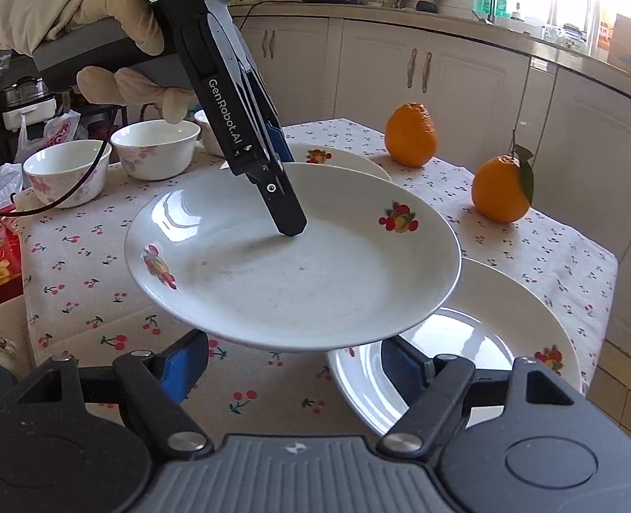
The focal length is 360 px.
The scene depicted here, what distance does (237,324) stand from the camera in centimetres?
14.4

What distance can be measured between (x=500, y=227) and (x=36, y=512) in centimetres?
46.8

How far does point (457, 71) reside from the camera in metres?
0.992

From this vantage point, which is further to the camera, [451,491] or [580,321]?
[580,321]

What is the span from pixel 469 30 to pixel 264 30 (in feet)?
3.523

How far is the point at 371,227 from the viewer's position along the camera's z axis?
20.8 cm

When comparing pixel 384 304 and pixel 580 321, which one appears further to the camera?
pixel 580 321

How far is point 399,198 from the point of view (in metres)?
0.214

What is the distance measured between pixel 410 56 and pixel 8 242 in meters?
1.255

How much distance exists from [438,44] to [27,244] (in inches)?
47.20

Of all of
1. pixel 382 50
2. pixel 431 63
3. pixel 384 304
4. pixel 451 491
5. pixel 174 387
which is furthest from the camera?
pixel 382 50

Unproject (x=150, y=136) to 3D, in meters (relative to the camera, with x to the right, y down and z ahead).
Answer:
(-0.217, -0.159, 0.432)

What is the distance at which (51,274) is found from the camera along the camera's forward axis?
0.251 metres

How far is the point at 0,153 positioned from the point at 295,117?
1345 millimetres

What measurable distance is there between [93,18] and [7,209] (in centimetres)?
67.6

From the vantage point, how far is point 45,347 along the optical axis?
0.633 ft

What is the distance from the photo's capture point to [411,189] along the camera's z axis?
17.84 inches

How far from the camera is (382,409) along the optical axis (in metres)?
0.192

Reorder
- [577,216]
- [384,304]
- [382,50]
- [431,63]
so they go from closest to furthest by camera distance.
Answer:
[384,304] → [577,216] → [431,63] → [382,50]

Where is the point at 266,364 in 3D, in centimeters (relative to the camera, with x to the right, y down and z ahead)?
(-3.0, 6.7, 22.0)

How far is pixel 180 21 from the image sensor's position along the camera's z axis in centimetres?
14.9

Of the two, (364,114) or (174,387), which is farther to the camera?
(364,114)

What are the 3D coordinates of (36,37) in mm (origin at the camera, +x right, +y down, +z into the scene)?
(-193, -154, 165)
